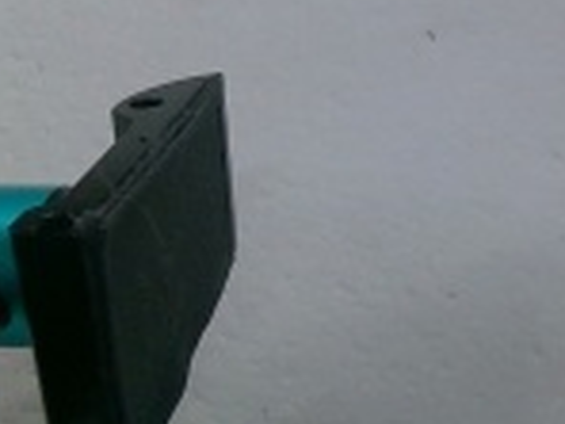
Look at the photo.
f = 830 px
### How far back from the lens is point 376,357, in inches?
4.8

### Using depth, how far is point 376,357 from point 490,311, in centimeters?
2.0

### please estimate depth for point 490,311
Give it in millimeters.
127

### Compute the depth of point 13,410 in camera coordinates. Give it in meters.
0.099

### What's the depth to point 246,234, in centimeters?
13.4

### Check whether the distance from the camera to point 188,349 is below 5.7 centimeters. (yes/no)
No.

